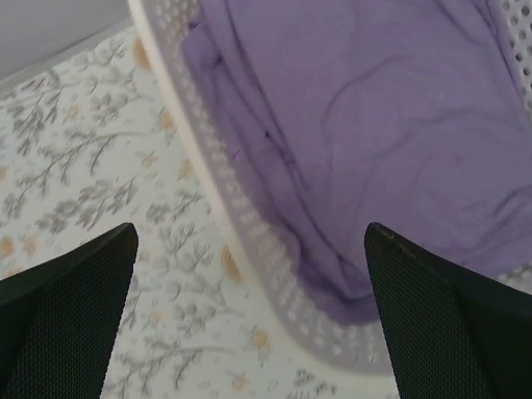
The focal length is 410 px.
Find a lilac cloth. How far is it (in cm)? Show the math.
Pixel: (347, 48)
Endpoints: (229, 152), (510, 49)
Size in the image = √((510 - 229)² + (152 - 49)²) = 299 px
Actual size ≈ 21.0 cm
Depth = focal length × actual size / size in the image = 410 × 21.0 / 299 = 28.8 cm
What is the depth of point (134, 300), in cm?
35.8
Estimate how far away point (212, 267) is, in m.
0.346
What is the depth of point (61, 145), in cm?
37.9
